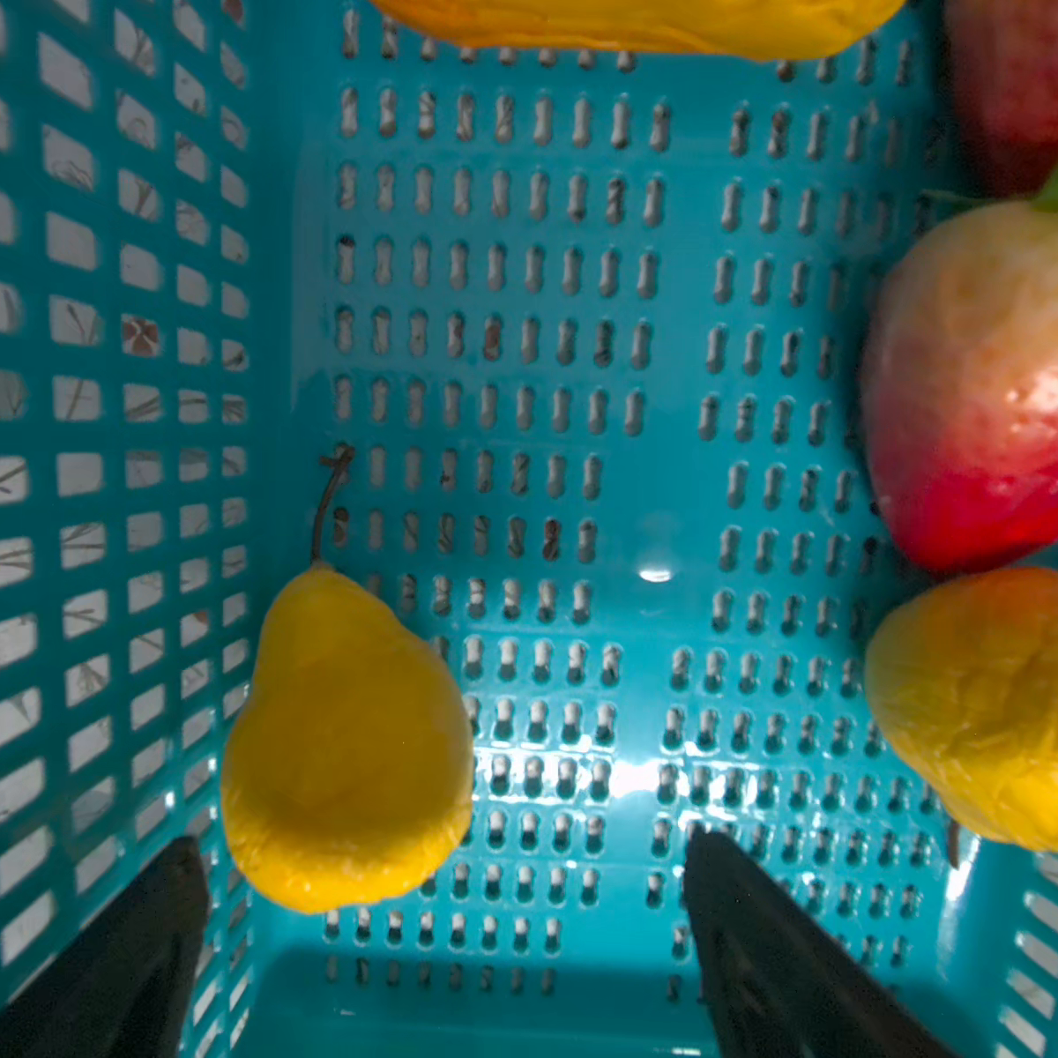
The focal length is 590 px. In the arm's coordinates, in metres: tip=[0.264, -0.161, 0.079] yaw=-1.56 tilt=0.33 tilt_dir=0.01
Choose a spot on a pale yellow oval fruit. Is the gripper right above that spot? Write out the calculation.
Pale yellow oval fruit: pixel (348, 762)
Where the gripper would land: (440, 813)
Error right in the picture ≈ -0.017 m
Error up in the picture ≈ 0.009 m
Picture right, in the arm's axes = (cos(yaw), sin(yaw)) = (cos(-1.56), sin(-1.56)) = (0.011, -1.000)
Picture up, in the arm's axes = (-sin(yaw), cos(yaw)) = (1.000, 0.011)
Move = error right × picture right + error up × picture up = -0.017 × (0.011, -1.000) + 0.009 × (1.000, 0.011) = (0.009, 0.017) m
New position = tip + move = (0.264, -0.161) + (0.009, 0.017) = (0.273, -0.144) m
Distance to move = √(0.009² + 0.017²) = 0.019 m
Lined up (within 0.02 m)? 0.019 < 0.02, so yes
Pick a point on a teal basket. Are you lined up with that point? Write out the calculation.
Teal basket: pixel (30, 266)
Where the gripper would land: (440, 813)
Error right in the picture ≈ -0.056 m
Error up in the picture ≈ 0.086 m
Picture right, in the arm's axes = (cos(yaw), sin(yaw)) = (cos(-1.56), sin(-1.56)) = (0.011, -1.000)
Picture up, in the arm's axes = (-sin(yaw), cos(yaw)) = (1.000, 0.011)
Move = error right × picture right + error up × picture up = -0.056 × (0.011, -1.000) + 0.086 × (1.000, 0.011) = (0.085, 0.057) m
New position = tip + move = (0.264, -0.161) + (0.085, 0.057) = (0.349, -0.104) m
Distance to move = √(0.085² + 0.057²) = 0.102 m
Lined up (within 0.02 m)? 0.102 ≥ 0.02, so no
